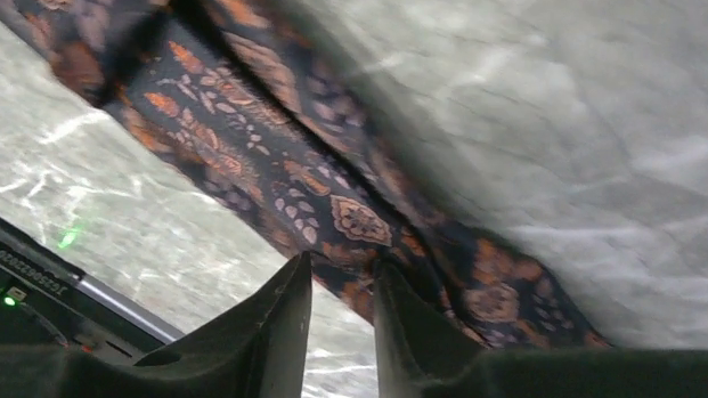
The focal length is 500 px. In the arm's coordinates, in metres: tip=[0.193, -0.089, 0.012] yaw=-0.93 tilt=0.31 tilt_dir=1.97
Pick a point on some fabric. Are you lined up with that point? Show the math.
Fabric: pixel (161, 35)
Going straight down, the gripper lands at: (341, 266)
Offset right in the picture ≈ -0.036 m
Offset up in the picture ≈ 0.071 m
Picture right, in the arm's axes = (cos(yaw), sin(yaw)) = (cos(-0.93), sin(-0.93)) = (0.598, -0.802)
Picture up, in the arm's axes = (-sin(yaw), cos(yaw)) = (0.802, 0.598)
Move = offset right × picture right + offset up × picture up = -0.036 × (0.598, -0.802) + 0.071 × (0.802, 0.598) = (0.035, 0.071) m
Target = tip + move = (0.193, -0.089) + (0.035, 0.071) = (0.228, -0.018) m
Distance to move = √(0.035² + 0.071²) = 0.079 m
Lined up (within 0.02 m)? 0.079 ≥ 0.02, so no
